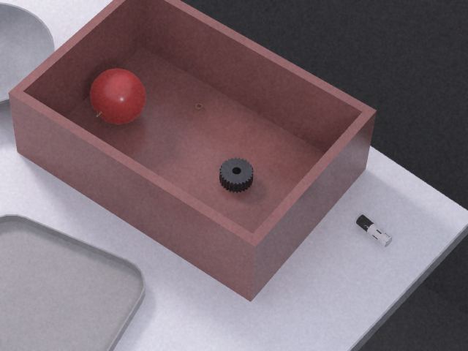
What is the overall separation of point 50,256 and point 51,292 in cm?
5.4

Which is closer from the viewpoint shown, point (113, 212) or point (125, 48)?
point (113, 212)

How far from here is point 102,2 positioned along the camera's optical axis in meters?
1.93

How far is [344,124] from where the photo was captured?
5.610ft

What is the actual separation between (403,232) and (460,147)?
53.5 centimetres

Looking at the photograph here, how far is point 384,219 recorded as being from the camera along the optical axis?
1.72 m

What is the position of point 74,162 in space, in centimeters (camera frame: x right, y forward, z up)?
(-20.0, 168.0, 1.6)

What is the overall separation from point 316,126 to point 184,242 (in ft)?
0.82

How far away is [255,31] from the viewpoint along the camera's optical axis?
7.879 ft

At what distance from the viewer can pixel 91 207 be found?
5.619ft

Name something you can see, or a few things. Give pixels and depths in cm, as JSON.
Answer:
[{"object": "gear", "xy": [236, 175], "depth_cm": 172.5}]

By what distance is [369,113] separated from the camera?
166.8 centimetres

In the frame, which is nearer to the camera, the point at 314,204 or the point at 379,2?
the point at 314,204

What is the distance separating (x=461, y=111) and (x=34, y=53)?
0.71 m

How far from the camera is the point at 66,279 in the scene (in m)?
1.64

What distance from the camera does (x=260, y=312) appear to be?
5.336 feet

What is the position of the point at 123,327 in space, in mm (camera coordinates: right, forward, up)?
(-132, 1590, -180)

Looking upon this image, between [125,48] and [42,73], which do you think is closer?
[42,73]
